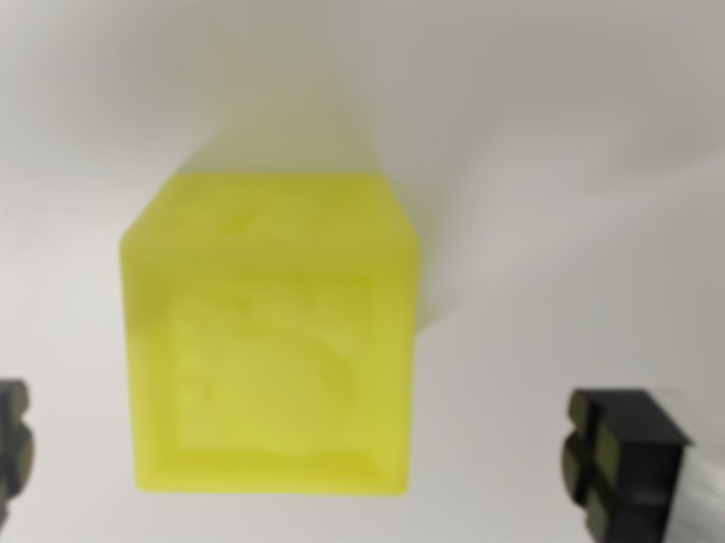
Measured across, the yellow cube comes to 55 mm.
